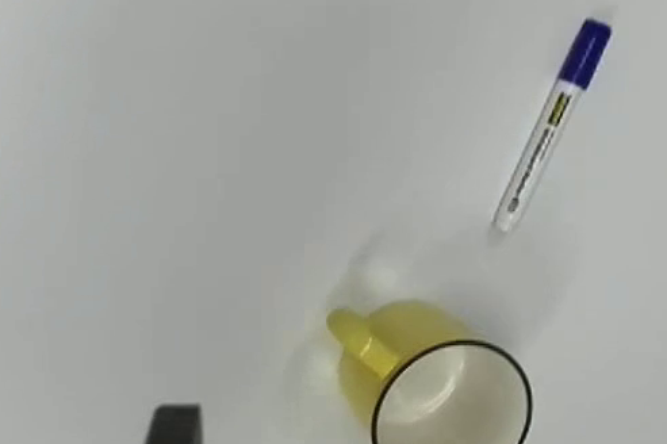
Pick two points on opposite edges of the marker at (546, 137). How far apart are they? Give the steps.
Actual size ≈ 13.4 cm
Opposite edges: (502, 233), (600, 22)
Size in the image = sqrt((600 - 502)^2 + (233 - 22)^2) = 233 px
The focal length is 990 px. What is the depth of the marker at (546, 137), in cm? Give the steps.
Distance = focal length * actual size / size in the image = 990 * 13.4 / 233 = 56.9 cm
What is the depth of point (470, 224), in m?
0.61
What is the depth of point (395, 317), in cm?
59.5
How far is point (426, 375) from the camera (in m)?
0.62
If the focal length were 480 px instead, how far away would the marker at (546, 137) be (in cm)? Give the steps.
Distance = focal length * actual size / size in the image = 480 * 13.4 / 233 = 27.6 cm
